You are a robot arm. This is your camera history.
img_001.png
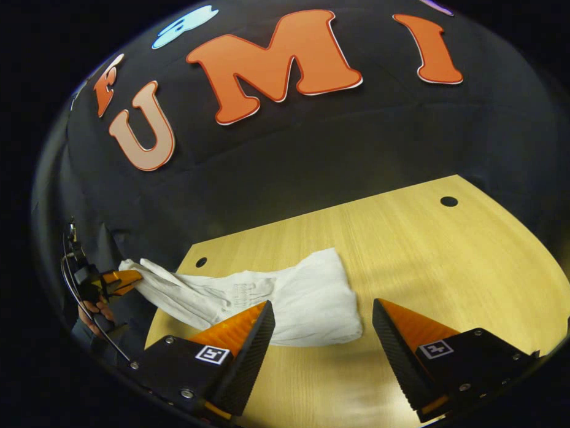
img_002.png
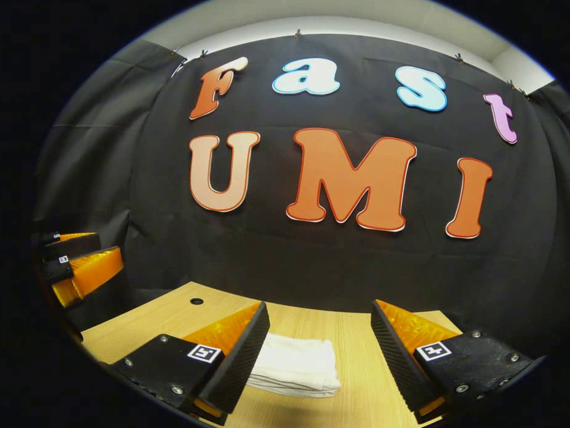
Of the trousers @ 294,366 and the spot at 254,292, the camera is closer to the trousers @ 294,366.
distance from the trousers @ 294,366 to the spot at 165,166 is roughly 934 mm
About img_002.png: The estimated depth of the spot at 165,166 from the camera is 747 mm.
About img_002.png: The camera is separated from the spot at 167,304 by 607 mm.
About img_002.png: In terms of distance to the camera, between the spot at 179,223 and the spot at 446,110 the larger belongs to the spot at 179,223.
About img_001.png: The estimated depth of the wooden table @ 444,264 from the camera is 282 mm.
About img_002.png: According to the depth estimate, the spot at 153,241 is 838 mm from the camera.
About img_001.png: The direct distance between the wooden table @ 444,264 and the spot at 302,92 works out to 524 mm.
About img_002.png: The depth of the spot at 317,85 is 520 mm.
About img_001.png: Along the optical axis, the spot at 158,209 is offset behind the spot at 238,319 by 577 mm.
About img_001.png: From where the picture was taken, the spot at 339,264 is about 349 mm away.
